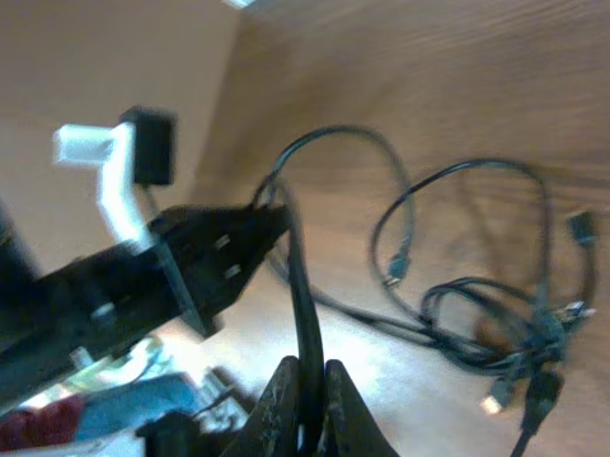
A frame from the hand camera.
The lateral and vertical move bringing the gripper in line with the small plug at x=494, y=401 is 5.4 inches to the right and 7.3 inches down.
In the gripper's forward direction, the gap from the tips to the small plug at x=494, y=401 measures 6.5 inches.
